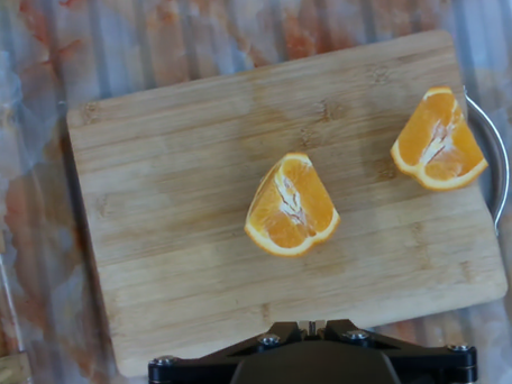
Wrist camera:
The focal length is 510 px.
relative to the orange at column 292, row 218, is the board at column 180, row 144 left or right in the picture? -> left
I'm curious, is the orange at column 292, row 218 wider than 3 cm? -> Yes.
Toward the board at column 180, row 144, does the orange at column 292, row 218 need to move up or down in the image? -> up
